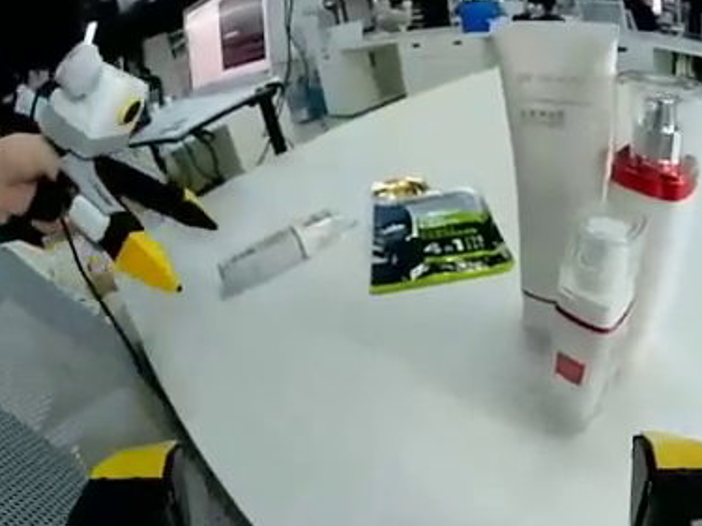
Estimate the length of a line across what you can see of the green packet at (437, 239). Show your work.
Real span ≈ 12.2 cm
Opposite edges: (373, 239), (502, 239)
Span in pixels = 502 - 373 = 129 px
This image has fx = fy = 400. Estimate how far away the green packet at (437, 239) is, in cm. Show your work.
Depth = focal length · real span / span in pixels = 400 · 12.2 / 129 = 37.8 cm
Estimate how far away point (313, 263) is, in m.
0.38
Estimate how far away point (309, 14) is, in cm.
333.2
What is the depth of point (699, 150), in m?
0.45
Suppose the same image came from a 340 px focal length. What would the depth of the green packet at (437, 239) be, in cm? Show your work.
Depth = focal length · real span / span in pixels = 340 · 12.2 / 129 = 32.2 cm
